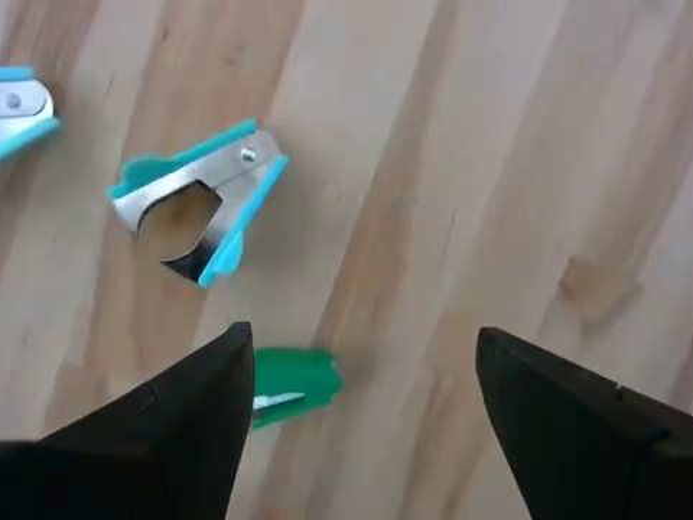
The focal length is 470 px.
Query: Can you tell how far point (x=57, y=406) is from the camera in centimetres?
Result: approx. 20.1 cm
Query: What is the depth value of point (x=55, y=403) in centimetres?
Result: approx. 20.1 cm
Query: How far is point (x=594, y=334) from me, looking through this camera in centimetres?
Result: approx. 26.4 cm
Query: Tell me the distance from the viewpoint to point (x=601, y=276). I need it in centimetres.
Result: approx. 25.8 cm
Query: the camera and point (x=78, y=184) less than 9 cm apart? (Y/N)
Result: N
